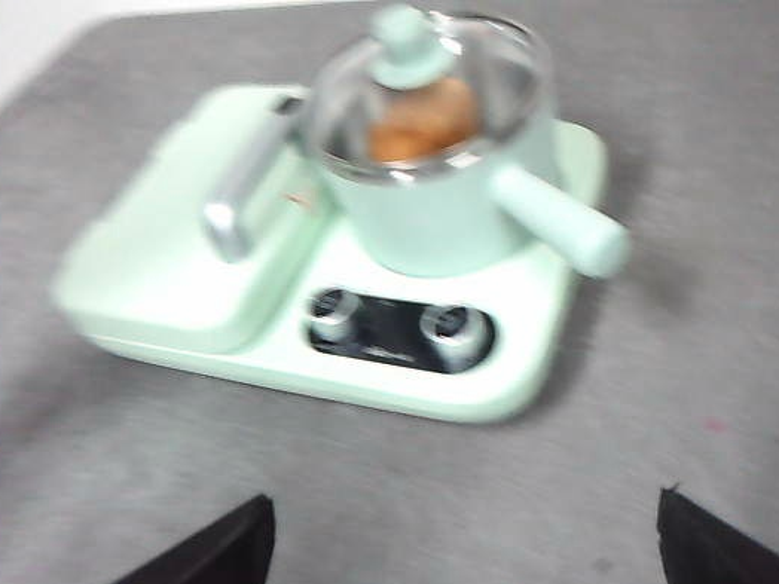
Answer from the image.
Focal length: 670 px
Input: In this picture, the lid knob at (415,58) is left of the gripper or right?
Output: Left!
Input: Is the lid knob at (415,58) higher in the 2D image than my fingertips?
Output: Yes.
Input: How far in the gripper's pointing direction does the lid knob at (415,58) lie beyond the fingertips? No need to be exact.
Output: Approximately 32 cm.
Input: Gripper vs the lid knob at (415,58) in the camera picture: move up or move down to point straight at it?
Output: Up.
